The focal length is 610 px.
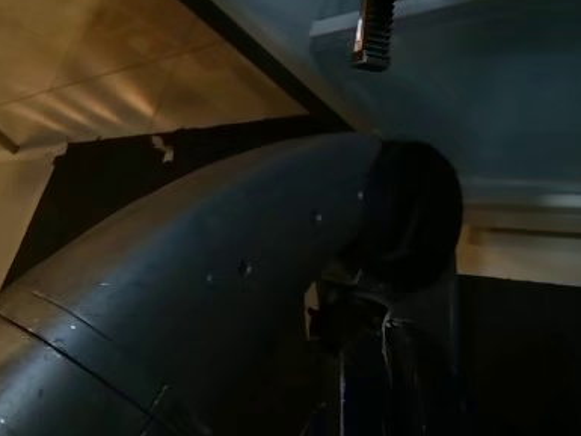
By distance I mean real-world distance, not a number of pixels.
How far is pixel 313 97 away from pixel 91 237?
12.00 inches

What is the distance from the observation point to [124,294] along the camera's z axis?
0.739 feet

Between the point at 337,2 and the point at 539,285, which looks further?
the point at 539,285

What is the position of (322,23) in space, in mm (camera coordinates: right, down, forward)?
(24, -142, 449)

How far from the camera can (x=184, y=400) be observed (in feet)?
0.758

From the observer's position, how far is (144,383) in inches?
8.67

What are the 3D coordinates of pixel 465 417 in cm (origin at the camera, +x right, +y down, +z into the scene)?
(2.2, 2.5, 7.6)

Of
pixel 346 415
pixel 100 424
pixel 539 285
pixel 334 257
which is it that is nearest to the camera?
pixel 346 415

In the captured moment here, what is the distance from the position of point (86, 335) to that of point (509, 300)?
561mm

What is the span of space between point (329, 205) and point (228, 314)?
0.092 meters

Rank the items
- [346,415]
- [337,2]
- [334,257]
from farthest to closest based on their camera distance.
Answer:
[337,2]
[334,257]
[346,415]

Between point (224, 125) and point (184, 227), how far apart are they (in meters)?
0.875

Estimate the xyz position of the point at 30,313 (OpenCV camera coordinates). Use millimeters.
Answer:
(-90, 33, 218)

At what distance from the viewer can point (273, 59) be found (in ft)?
1.559

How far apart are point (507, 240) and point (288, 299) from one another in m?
0.486

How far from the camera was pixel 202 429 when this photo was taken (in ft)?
0.779

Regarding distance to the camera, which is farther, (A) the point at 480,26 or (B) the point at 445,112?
(B) the point at 445,112

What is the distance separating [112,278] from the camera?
228 millimetres

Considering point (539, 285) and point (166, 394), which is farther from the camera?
point (539, 285)

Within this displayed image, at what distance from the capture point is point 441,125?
0.516 metres

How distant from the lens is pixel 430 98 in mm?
479

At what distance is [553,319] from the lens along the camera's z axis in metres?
0.634

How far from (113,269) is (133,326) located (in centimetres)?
2.4
